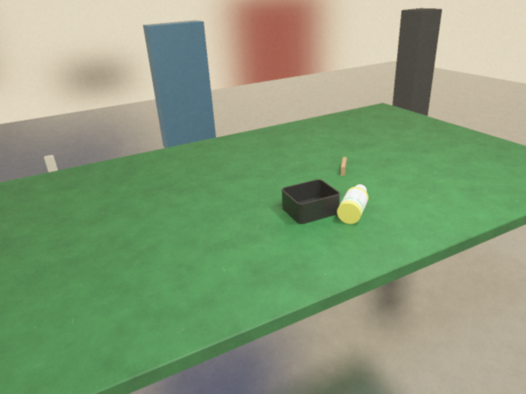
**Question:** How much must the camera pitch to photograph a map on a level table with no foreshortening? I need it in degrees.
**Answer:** around 63 deg

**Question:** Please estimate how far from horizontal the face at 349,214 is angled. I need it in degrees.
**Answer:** around 90 deg

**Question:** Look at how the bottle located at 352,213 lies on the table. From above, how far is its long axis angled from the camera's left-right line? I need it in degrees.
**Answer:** around 66 deg

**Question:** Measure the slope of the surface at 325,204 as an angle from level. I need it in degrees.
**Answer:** around 90 deg

